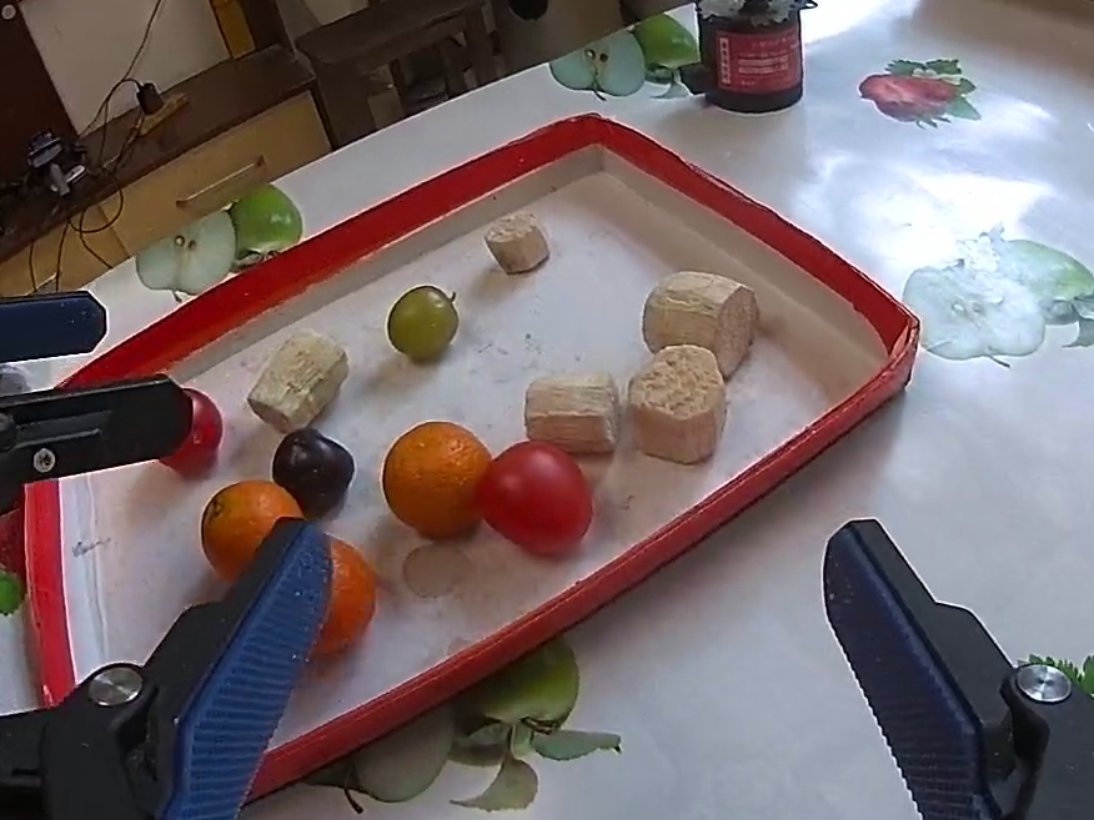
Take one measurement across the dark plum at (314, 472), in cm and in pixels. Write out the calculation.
Actual size ≈ 2.9 cm
Endpoints: (282, 440), (344, 502)
Size in pixels = √((344 - 282)² + (502 - 440)²) = 88 px
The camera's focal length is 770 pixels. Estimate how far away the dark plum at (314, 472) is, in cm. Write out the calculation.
Distance = focal length × actual size / size in pixels = 770 × 2.9 / 88 = 25.4 cm
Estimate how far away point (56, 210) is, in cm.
147.3
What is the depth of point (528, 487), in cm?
21.5
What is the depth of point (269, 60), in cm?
185.5
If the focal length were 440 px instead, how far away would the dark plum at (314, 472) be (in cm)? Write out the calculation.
Distance = focal length × actual size / size in pixels = 440 × 2.9 / 88 = 14.5 cm
